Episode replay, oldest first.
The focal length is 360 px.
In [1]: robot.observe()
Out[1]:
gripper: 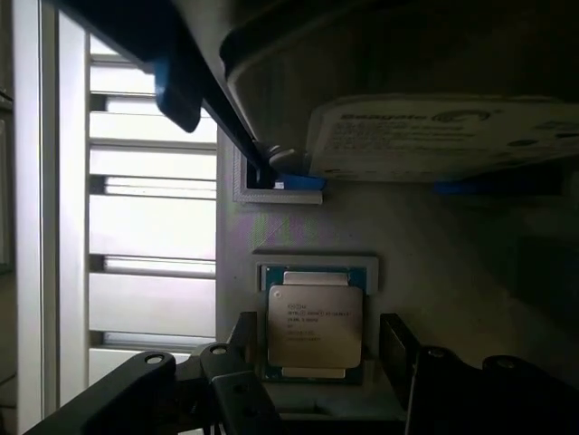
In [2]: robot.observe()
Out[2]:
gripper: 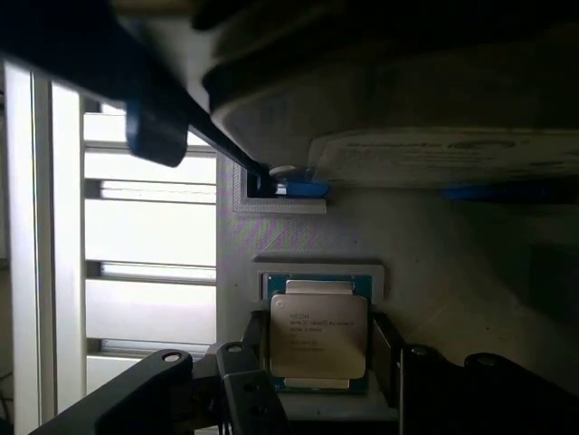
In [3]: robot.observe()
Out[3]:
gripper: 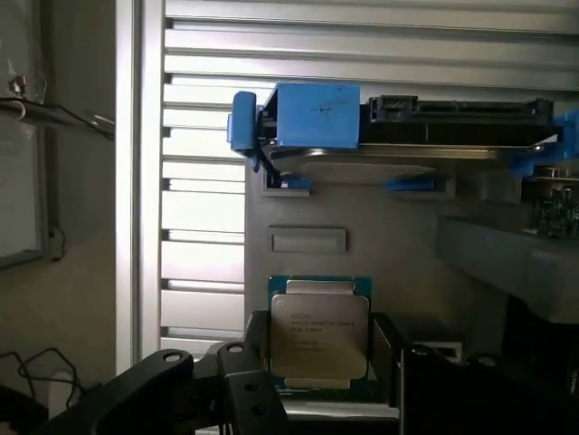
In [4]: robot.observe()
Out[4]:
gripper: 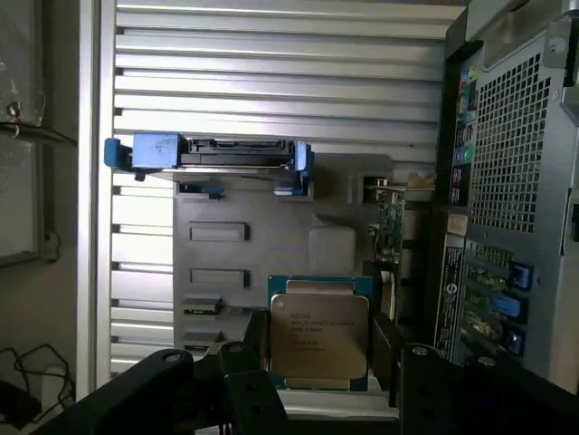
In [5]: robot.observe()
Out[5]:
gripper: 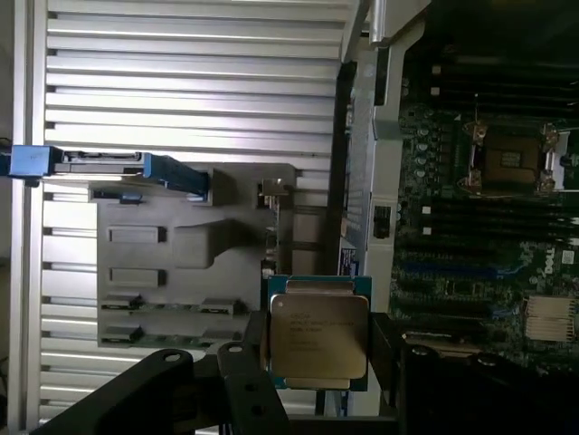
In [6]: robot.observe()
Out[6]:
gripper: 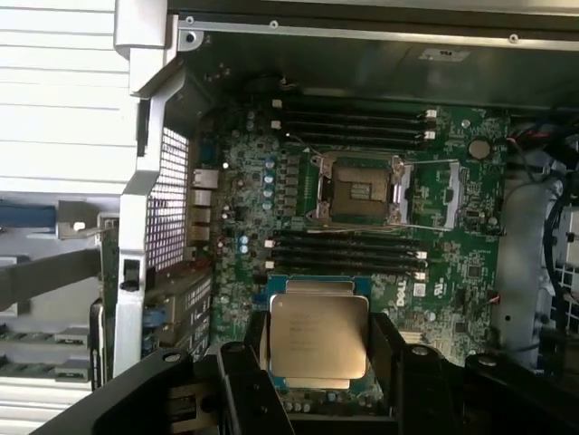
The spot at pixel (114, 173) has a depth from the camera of 39cm.
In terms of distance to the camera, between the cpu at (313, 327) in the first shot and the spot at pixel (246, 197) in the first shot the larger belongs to the cpu at (313, 327) in the first shot.
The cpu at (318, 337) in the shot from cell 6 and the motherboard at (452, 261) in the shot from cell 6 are 27cm apart.
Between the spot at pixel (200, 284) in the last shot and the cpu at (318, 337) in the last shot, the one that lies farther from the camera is the spot at pixel (200, 284) in the last shot.
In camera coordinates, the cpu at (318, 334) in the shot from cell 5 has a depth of 14cm.
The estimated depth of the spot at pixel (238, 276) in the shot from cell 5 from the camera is 39cm.
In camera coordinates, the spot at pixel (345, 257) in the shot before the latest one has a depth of 37cm.
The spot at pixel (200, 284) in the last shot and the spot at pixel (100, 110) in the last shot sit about 23cm from each other.
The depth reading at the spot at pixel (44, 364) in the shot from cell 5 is 41cm.
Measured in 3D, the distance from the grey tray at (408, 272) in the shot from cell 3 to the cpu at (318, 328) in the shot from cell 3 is 15cm.
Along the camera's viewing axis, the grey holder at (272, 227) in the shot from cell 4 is 36cm out.
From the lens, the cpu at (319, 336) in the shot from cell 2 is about 15cm away.
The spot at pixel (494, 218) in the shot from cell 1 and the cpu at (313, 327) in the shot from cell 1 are 10cm apart.
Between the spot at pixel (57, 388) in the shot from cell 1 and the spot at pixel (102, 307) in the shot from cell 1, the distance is 5cm.
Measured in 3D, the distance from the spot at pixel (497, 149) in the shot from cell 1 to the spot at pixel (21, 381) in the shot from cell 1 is 23cm.
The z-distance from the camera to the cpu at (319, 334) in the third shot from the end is 14cm.
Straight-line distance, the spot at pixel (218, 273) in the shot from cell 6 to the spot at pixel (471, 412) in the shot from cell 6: 30cm.
